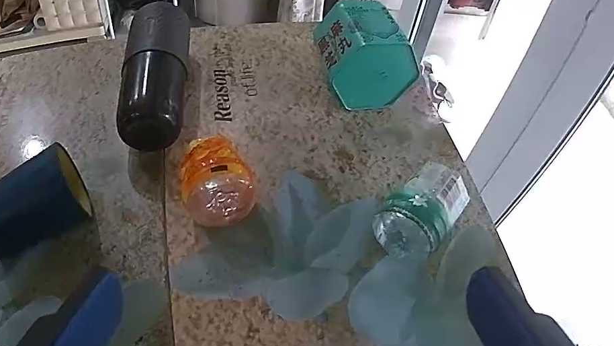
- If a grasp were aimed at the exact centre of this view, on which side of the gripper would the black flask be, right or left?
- left
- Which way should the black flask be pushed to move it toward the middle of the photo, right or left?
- right
